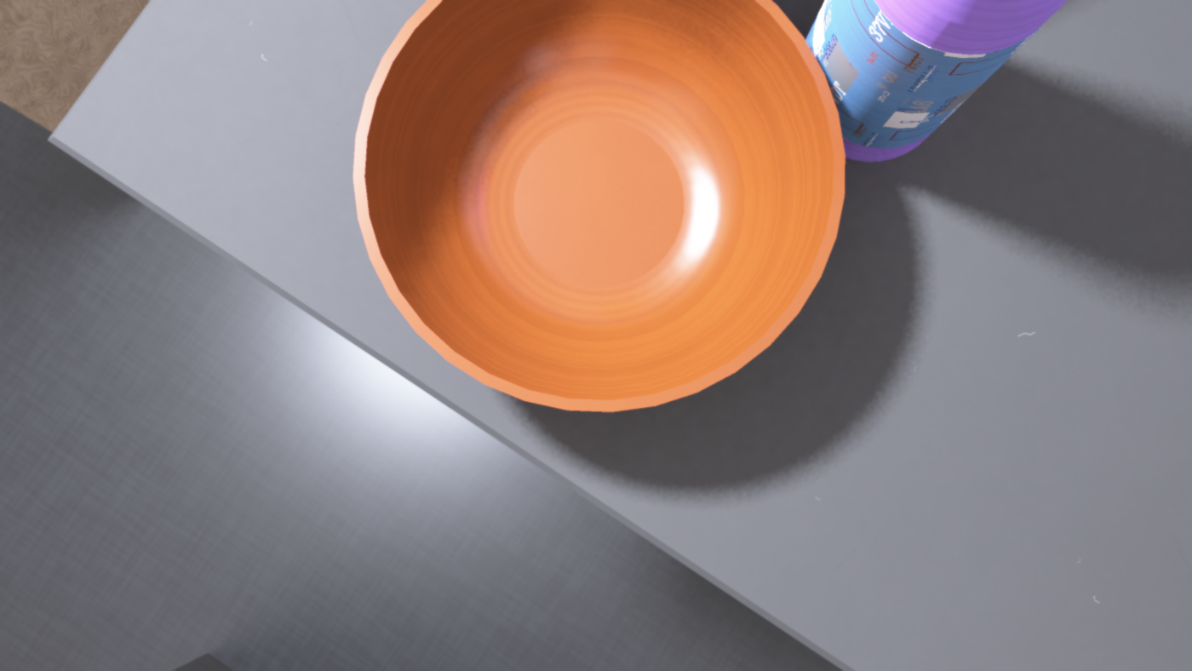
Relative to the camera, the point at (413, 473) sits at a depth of 1.07 metres.
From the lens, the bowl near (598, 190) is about 0.34 metres away.
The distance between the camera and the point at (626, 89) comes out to 0.34 metres.
